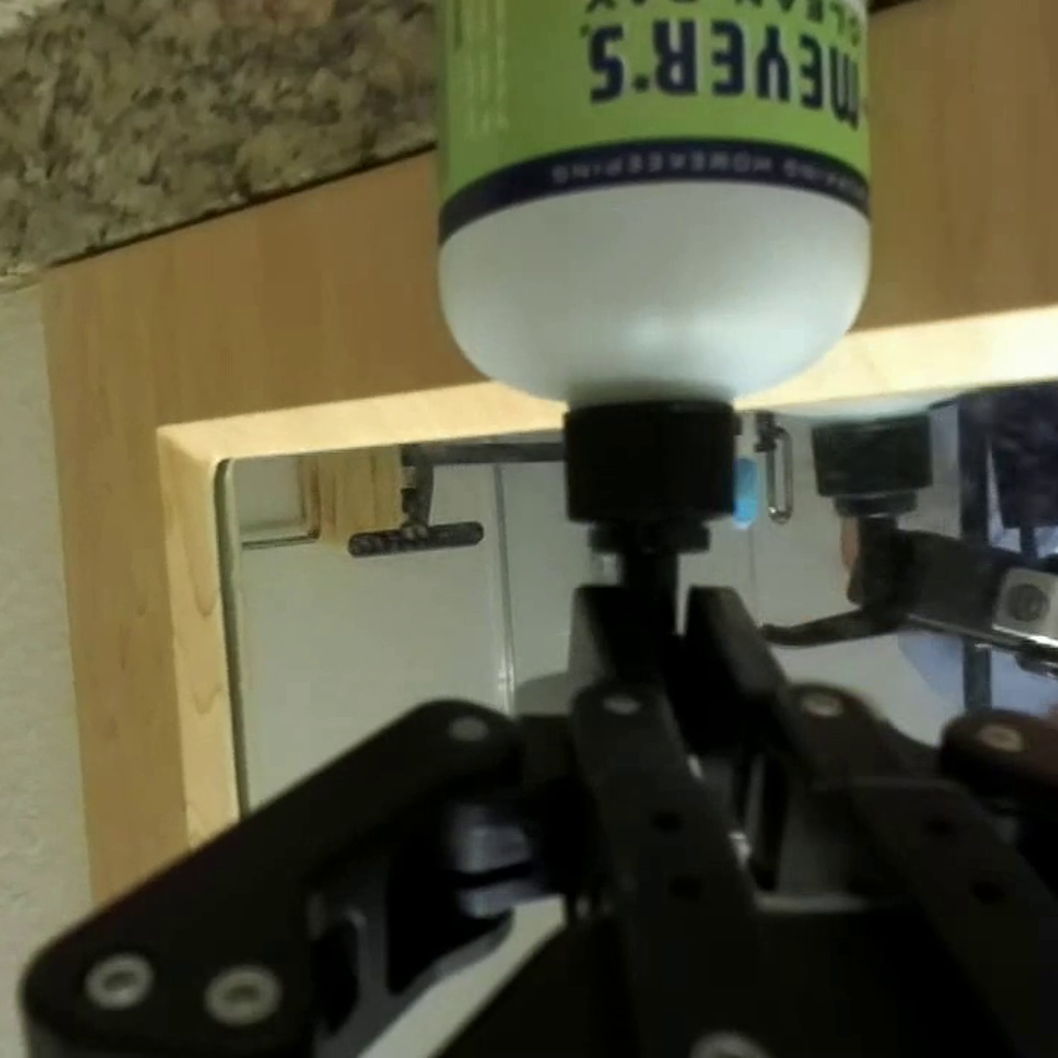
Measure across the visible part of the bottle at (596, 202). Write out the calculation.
Real size ≈ 6.5 cm
Edges: (438, 202), (870, 202)
Size in the image = 870 - 438 = 432 px
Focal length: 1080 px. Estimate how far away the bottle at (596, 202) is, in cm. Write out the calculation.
Distance from the camera = focal length × real size / size in the image = 1080 × 6.5 / 432 = 16.2 cm
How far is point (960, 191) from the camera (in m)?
0.193
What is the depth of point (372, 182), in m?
0.277
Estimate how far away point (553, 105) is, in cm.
15.4
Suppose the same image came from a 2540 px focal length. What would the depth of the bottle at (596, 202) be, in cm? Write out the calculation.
Distance from the camera = focal length × real size / size in the image = 2540 × 6.5 / 432 = 38.2 cm
